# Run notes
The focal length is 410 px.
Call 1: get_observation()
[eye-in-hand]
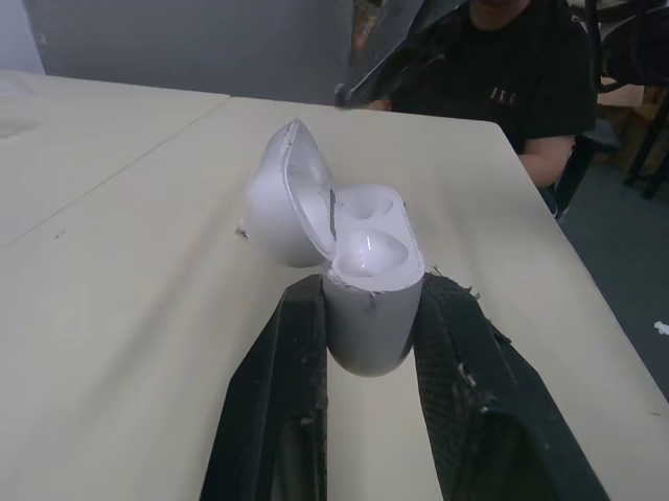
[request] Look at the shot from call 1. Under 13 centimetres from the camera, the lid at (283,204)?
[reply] Yes
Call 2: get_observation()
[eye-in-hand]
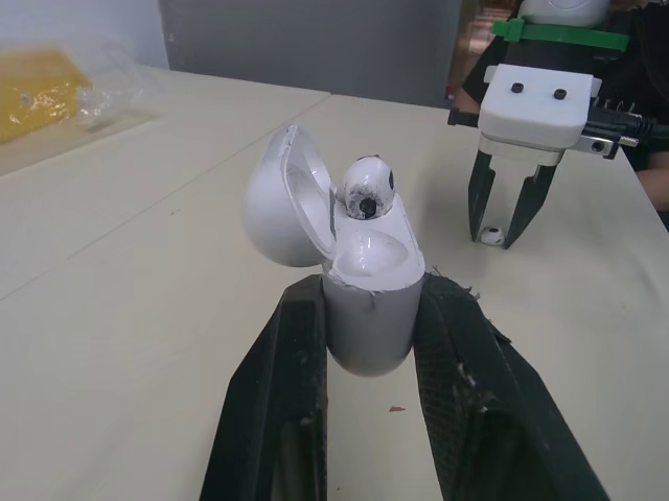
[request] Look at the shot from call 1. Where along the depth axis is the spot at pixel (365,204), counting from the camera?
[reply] 9.9 centimetres
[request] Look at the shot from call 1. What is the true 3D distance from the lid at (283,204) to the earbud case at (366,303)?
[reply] 2.5 centimetres
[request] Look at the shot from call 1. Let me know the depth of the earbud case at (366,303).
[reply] 7.5 centimetres
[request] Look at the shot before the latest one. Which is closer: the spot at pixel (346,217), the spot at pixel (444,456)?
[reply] The spot at pixel (444,456)
